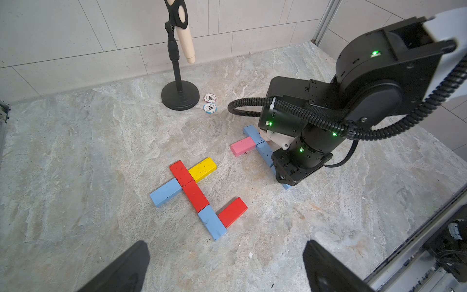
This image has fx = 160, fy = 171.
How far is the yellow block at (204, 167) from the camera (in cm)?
35.1
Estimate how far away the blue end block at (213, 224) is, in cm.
29.5
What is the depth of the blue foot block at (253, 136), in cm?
45.0
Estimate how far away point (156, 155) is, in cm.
40.0
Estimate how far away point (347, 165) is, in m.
0.436
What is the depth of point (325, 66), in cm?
66.7
